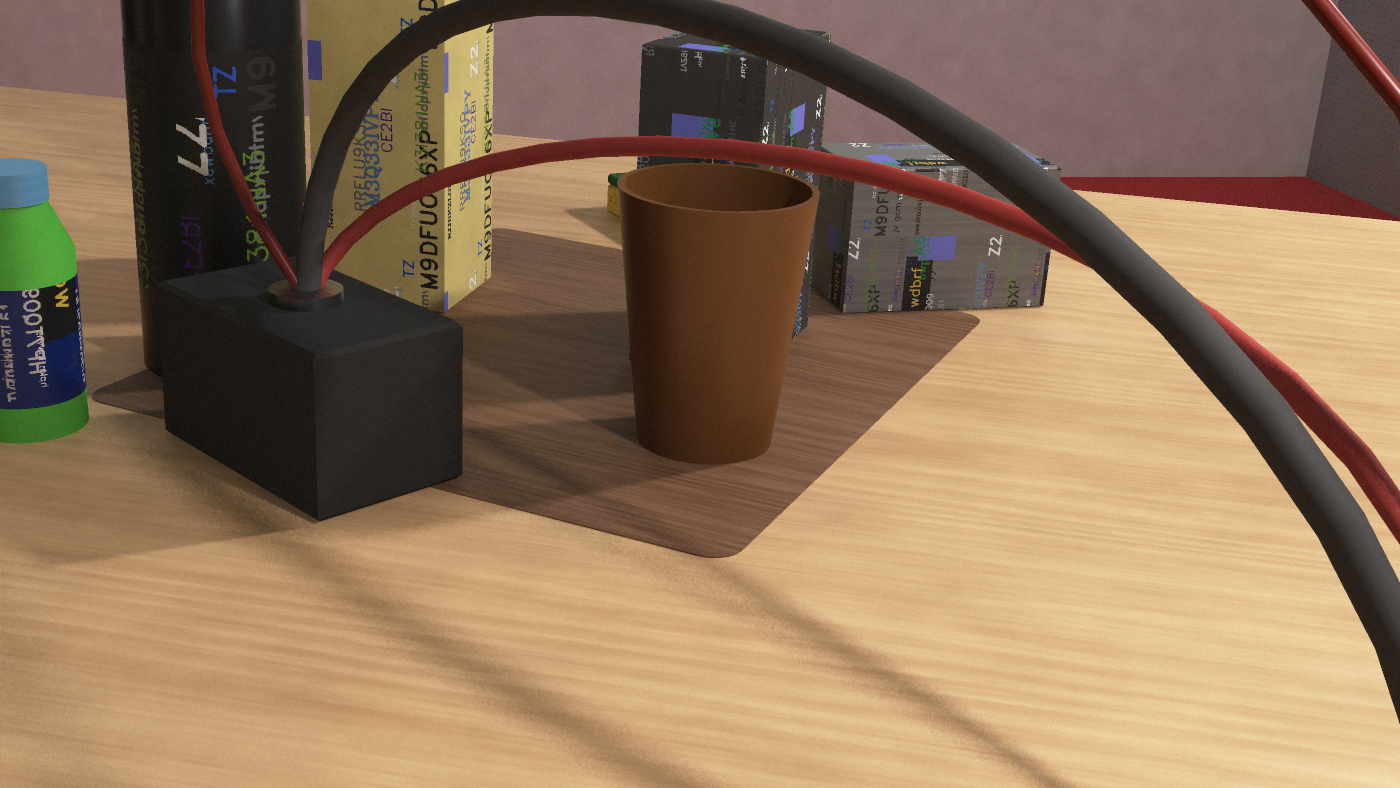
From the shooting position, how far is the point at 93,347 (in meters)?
0.796

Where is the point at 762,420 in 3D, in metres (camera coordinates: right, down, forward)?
(0.026, 0.011, 0.706)

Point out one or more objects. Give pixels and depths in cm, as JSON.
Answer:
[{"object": "cup", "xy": [711, 302], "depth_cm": 67.0}]

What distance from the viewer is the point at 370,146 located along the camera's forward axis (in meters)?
0.848

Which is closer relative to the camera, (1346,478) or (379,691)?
(379,691)

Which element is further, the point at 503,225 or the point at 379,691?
the point at 503,225

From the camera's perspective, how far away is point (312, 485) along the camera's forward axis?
62.7 centimetres

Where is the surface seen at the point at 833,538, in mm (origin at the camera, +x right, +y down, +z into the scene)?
(51, 55, 645)

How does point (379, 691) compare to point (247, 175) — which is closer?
point (379, 691)

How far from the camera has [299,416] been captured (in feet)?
2.043

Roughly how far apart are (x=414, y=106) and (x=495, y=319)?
115 millimetres

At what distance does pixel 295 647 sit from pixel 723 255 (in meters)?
0.227

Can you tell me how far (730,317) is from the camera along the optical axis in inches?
26.51

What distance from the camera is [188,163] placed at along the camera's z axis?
2.365ft

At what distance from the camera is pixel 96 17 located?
12.014ft

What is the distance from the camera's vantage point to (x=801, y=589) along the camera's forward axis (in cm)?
60.4

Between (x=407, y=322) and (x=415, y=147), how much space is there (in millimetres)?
219

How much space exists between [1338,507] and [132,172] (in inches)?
22.22
